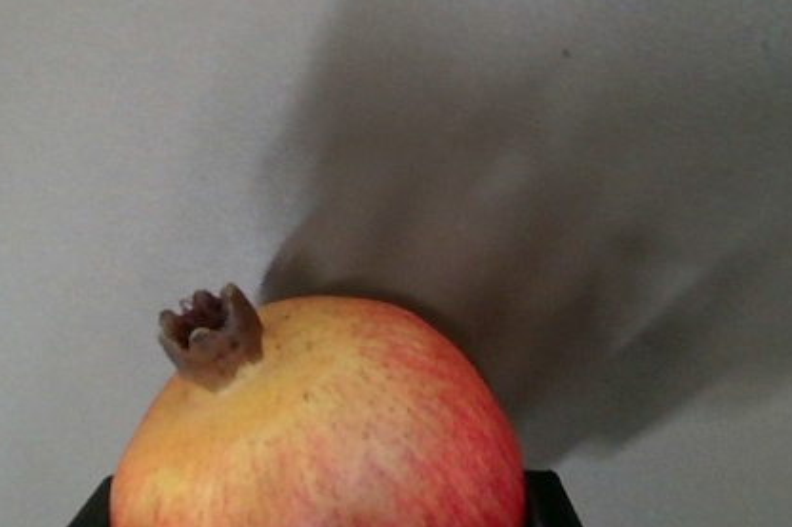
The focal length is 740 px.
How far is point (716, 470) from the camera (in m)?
0.152
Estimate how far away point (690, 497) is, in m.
0.157
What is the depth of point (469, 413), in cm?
12.6
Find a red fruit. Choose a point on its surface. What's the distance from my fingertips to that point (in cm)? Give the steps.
Where the fingertips would meet: at (333, 495), depth ≈ 16.4 cm
Red fruit: at (320, 486), depth ≈ 11.1 cm
Forward = object depth - fingertip depth = 11.1 - 16.4 = -5.3 cm
Right of the fingertips ≈ 0.2 cm
Down from the fingertips ≈ -2.1 cm
Straight-line distance = √(forward² + right² + down²) = √((-5.3)² + 0.2² + (-2.1)²) = 5.7 cm
